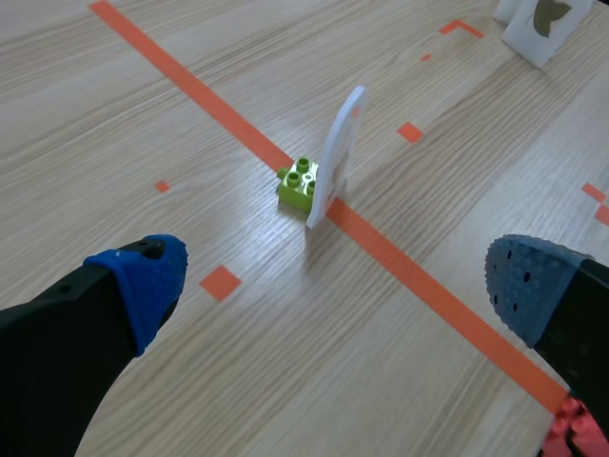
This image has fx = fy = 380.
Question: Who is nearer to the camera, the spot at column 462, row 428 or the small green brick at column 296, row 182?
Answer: the spot at column 462, row 428

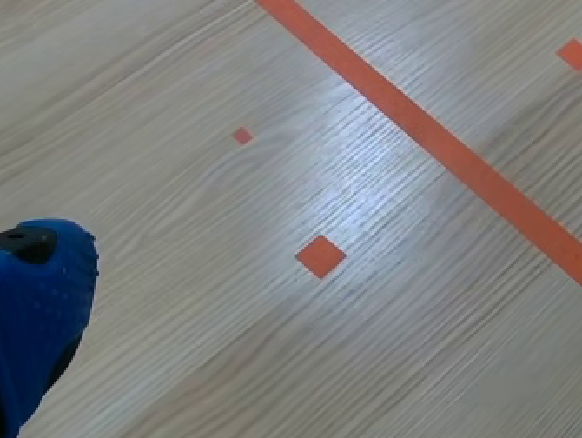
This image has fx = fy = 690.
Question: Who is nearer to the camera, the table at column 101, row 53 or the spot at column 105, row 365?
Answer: the spot at column 105, row 365

